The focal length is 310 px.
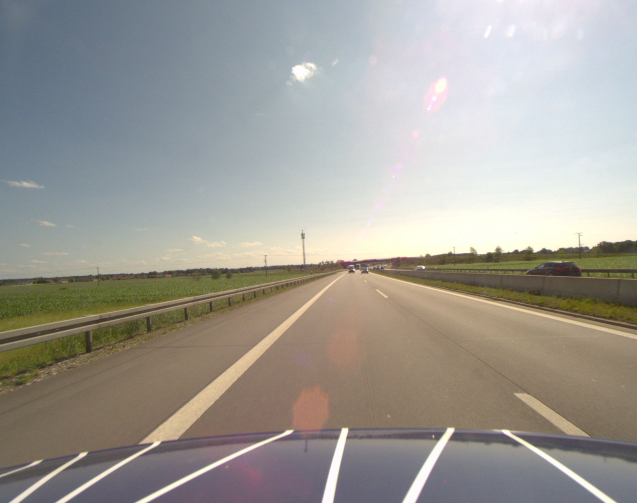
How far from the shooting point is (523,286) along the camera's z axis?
1327 centimetres

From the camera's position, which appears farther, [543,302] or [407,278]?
[407,278]

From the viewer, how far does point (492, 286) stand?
53.1 feet

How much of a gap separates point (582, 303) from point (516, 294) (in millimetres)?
4237

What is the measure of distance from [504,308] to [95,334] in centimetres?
1214

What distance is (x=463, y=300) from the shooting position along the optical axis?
13.7 m

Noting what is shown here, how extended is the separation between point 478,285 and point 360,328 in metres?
12.9

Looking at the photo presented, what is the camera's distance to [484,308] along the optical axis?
1112 cm

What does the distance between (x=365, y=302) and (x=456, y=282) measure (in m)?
11.0

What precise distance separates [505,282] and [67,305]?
55214mm

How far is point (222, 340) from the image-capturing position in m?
7.73

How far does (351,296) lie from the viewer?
17.8 metres

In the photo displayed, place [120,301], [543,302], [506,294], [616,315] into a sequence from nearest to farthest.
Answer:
[616,315] < [543,302] < [506,294] < [120,301]

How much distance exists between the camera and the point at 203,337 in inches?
320

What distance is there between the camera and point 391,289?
21.3 metres

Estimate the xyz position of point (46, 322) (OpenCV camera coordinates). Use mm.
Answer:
(-24593, 6597, 30531)

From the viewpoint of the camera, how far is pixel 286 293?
2178 cm

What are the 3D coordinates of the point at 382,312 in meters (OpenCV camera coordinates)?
(2.32, 2.20, 10.89)

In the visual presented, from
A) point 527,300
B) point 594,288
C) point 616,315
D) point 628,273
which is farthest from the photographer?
point 628,273

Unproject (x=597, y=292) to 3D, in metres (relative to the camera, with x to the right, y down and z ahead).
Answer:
(8.87, 1.28, 9.11)

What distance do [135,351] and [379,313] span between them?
730 centimetres

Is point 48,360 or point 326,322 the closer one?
point 326,322

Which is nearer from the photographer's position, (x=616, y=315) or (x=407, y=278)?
(x=616, y=315)
